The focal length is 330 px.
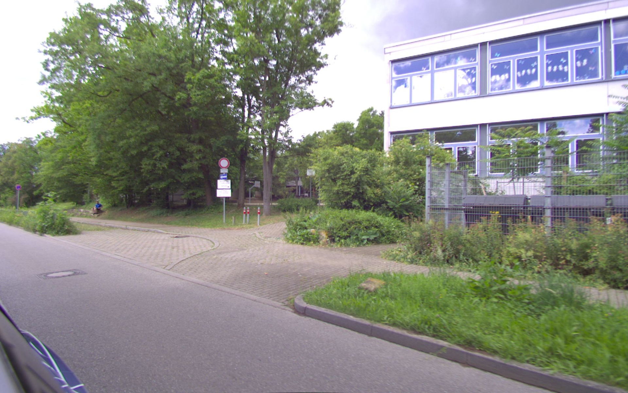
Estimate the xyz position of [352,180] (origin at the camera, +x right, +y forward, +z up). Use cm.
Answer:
(151, 1129, 48)

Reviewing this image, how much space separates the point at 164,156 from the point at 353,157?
14254 mm

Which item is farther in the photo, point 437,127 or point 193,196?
point 193,196

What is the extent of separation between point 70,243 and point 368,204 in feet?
38.1

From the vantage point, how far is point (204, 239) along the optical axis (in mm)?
13530

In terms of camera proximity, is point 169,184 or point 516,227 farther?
point 169,184

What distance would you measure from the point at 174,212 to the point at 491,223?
24.2m

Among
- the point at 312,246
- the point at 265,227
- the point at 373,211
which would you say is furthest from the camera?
the point at 265,227

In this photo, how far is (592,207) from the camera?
20.6 feet

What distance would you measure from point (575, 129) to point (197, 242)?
61.3ft

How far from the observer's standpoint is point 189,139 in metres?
25.7

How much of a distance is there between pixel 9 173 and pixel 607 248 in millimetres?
94629

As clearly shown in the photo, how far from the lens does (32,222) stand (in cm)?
1660

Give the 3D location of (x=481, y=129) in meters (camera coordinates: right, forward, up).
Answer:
(8.38, 15.84, 3.11)

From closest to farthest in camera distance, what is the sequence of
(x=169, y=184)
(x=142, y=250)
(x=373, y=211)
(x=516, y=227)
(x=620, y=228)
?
(x=620, y=228)
(x=516, y=227)
(x=142, y=250)
(x=373, y=211)
(x=169, y=184)

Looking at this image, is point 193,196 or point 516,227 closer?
point 516,227

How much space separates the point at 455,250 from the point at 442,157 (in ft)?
25.1

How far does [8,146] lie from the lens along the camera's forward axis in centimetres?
7213

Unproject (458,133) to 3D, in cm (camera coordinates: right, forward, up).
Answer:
(796, 1734, 322)

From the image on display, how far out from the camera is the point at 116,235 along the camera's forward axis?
53.9 ft

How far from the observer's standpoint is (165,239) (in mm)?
13690

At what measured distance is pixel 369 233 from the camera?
993 cm

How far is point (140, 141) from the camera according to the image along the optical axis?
68.8ft
